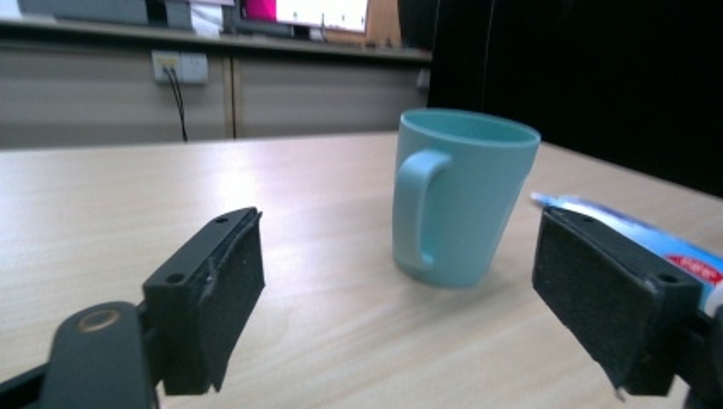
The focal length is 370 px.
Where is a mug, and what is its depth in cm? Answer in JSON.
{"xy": [466, 150], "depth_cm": 19.6}
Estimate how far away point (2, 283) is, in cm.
20.8
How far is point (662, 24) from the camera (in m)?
1.001
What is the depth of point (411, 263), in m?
0.219
